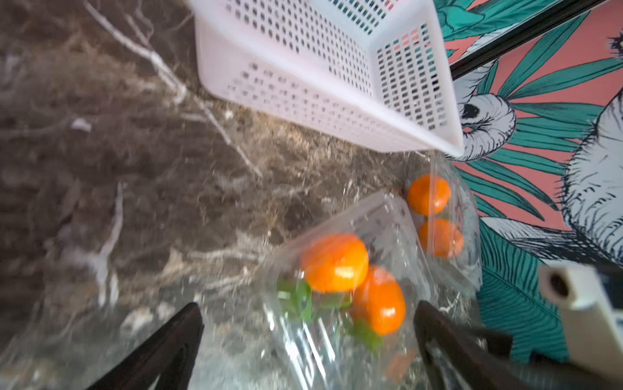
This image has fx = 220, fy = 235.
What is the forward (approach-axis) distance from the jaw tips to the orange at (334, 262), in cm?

7.5 cm

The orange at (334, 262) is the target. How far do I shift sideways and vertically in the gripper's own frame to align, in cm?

Right by 2.4 cm / down by 4.6 cm

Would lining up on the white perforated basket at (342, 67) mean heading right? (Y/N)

Y

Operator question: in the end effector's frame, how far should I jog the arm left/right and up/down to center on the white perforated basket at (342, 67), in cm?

Right by 5.5 cm / up by 9.3 cm

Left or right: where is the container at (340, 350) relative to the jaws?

Right

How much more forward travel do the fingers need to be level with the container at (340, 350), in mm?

70 mm

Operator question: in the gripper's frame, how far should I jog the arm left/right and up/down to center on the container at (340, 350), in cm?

Right by 3.7 cm / down by 15.5 cm

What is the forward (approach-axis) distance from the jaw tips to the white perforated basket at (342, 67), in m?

0.304 m

